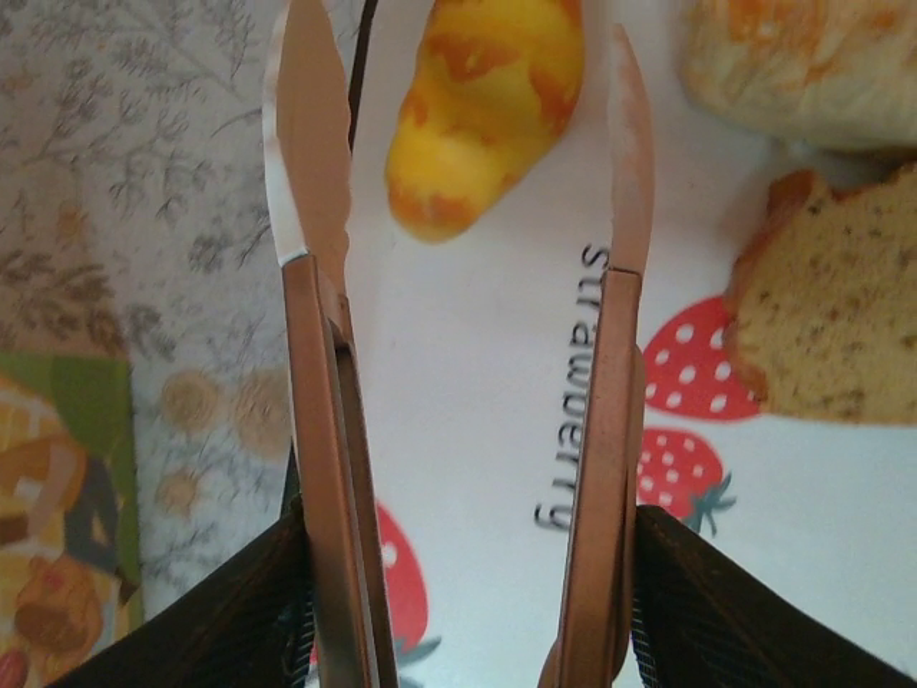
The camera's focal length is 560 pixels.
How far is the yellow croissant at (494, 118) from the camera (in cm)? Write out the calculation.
Actual size ≈ 5.6 cm
Edge pixels: (408, 93), (559, 138)
Size in pixels = √((559 − 408)² + (138 − 93)²) = 158 px
Distance = focal length × actual size ÷ size in pixels = 560 × 5.6 ÷ 158 = 19.8 cm
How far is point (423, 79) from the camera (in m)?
0.19
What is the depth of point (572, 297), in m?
0.21
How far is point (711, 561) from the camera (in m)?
0.07
